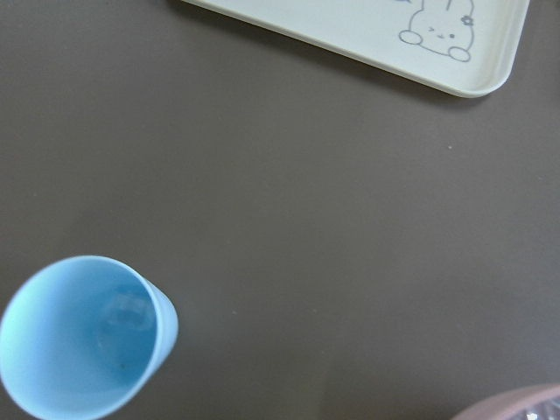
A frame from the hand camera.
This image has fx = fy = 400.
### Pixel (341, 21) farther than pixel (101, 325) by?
70 mm

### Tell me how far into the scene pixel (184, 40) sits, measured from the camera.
325 mm

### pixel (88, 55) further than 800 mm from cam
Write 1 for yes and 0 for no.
0

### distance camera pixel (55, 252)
280 mm

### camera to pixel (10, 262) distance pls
277 mm

